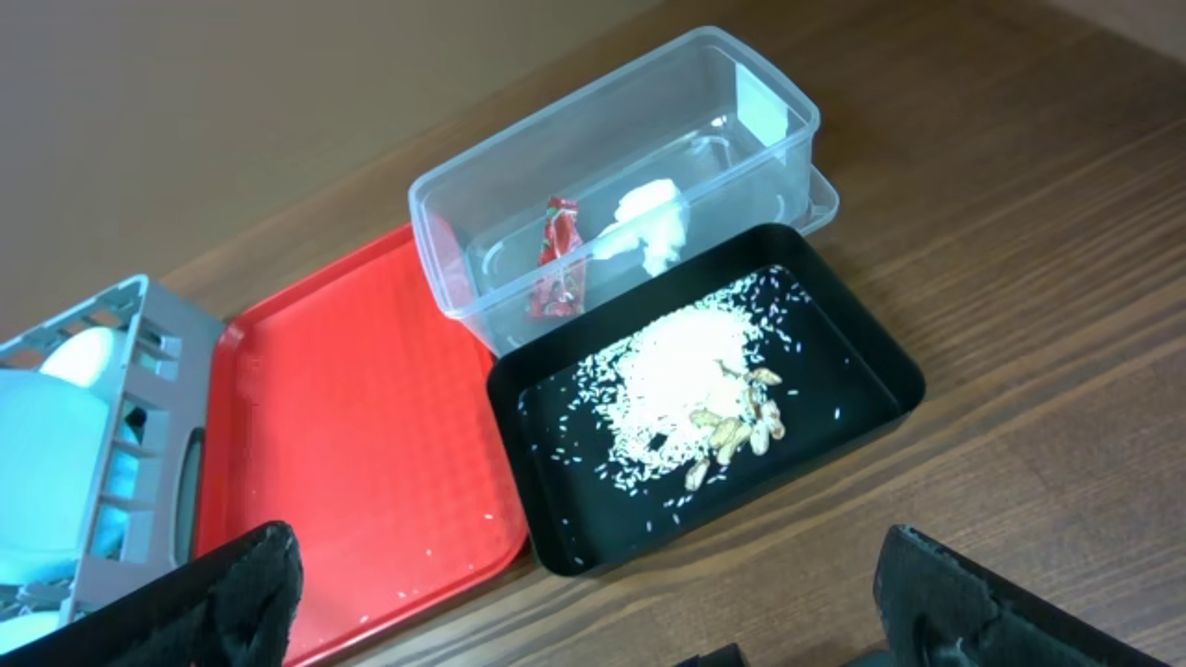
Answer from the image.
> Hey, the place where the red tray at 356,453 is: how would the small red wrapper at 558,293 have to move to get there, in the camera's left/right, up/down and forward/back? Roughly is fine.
Left 180 millimeters; down 135 millimeters; forward 67 millimeters.
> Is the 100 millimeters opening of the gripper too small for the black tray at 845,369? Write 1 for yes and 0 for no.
1
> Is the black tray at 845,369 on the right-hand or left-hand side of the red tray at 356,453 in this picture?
Right.
